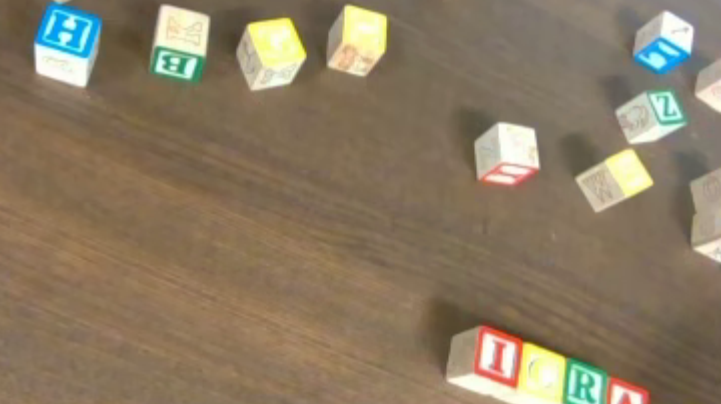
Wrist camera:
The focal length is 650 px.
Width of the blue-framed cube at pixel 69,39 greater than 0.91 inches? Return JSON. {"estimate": true}
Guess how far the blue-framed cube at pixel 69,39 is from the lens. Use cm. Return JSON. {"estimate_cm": 36}
